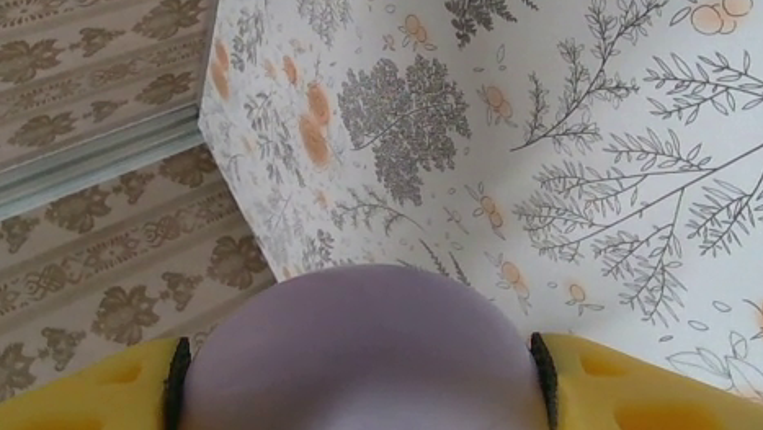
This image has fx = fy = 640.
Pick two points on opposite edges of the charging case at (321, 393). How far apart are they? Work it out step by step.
Real size ≈ 4.6 cm
Opposite edges: (185, 393), (541, 393)
Size in pixels = 541 - 185 = 356 px
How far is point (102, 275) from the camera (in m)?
0.72
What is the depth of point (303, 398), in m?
0.07
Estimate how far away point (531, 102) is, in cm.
26.5
